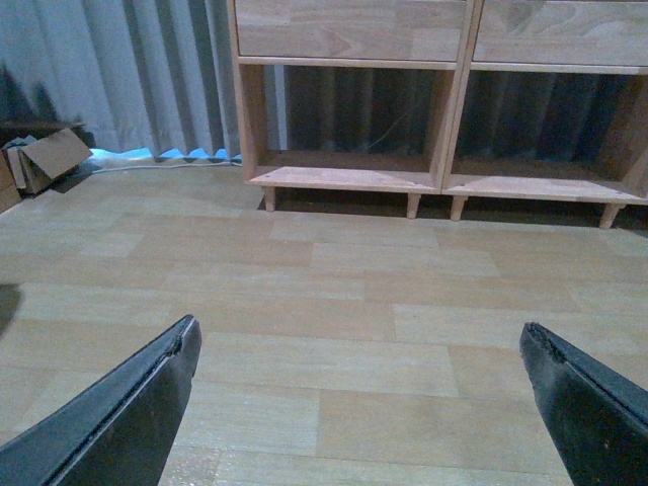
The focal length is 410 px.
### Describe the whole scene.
The view looks across a bare, pale wood-look floor towards wooden shelving on short legs. Behind it hangs a blue-grey curtain, and a cardboard box sits at the far left. Two dark gripper fingers reach in from the bottom corners, with nothing between them.

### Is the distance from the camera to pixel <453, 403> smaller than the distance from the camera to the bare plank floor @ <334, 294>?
yes

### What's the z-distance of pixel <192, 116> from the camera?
~1.53 meters

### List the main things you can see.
A wood-look floor, wooden shelving units on legs, a blue-grey curtain, a cardboard box, a pale cable and two dark gripper fingers.

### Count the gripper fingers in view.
Two

